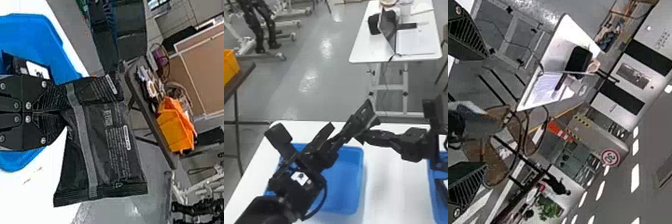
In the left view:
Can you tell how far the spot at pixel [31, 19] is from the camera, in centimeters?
I'd estimate 46.7 centimeters.

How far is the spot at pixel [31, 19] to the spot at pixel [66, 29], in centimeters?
Around 214.7 centimeters.

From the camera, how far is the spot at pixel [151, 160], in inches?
Approximately 121.8 inches.

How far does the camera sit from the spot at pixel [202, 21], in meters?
Roughly 4.755 meters.

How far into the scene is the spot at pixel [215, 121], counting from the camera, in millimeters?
Its depth is about 4515 millimeters.

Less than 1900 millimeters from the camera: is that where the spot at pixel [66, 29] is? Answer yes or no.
no

